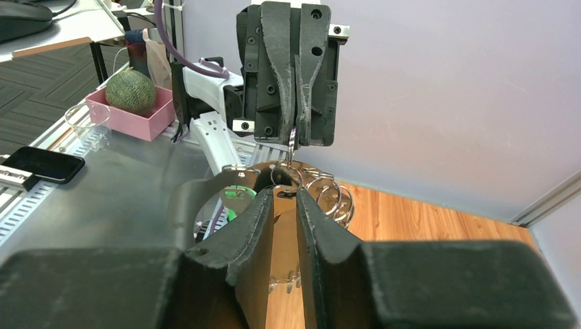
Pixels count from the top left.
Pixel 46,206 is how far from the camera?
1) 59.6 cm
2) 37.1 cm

1

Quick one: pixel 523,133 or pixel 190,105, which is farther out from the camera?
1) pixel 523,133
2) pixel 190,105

1

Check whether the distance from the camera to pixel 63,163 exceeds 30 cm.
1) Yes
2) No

1

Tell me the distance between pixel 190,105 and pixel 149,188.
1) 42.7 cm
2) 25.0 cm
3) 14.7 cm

2

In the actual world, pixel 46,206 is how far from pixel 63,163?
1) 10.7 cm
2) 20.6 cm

1

